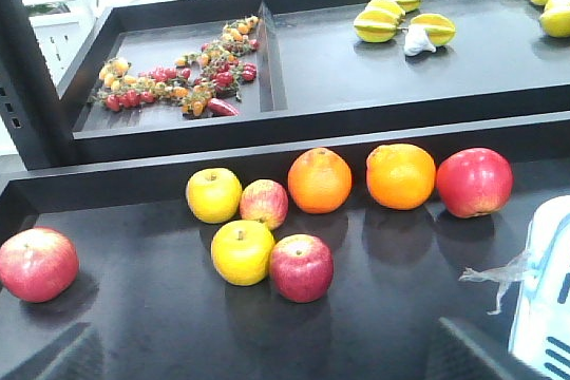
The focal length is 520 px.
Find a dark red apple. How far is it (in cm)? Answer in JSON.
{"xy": [37, 262], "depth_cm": 62.6}
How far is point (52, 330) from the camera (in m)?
0.627
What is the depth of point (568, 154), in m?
0.792
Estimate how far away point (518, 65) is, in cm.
103.0
